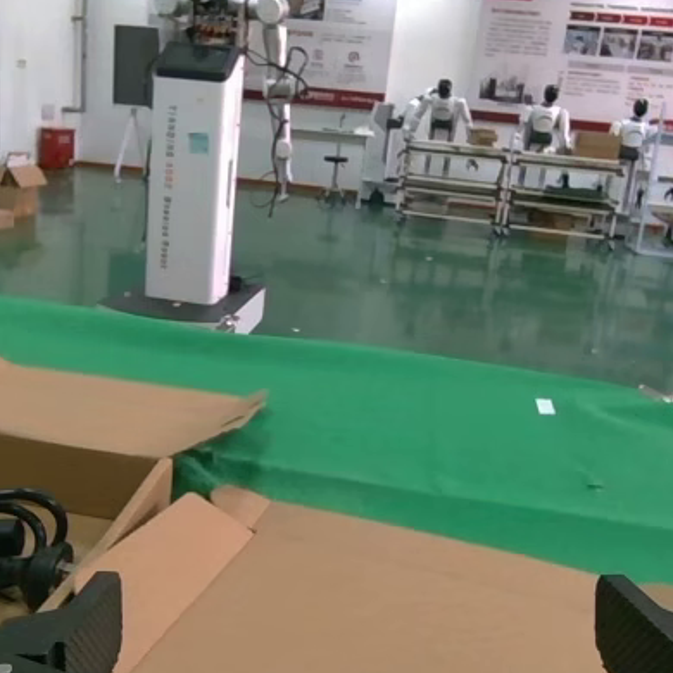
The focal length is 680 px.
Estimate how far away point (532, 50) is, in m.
6.088
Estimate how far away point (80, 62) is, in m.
7.008
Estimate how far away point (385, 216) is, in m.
6.152
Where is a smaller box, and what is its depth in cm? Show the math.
Location: (592, 145)
Edges: (575, 142), (618, 148)
Span in the image = √((618 − 575)² + (148 − 142)²) = 43 px
Real span ≈ 34.3 cm
Distance = focal length × real span ÷ span in the image = 680 × 34.3 ÷ 43 = 542.4 cm
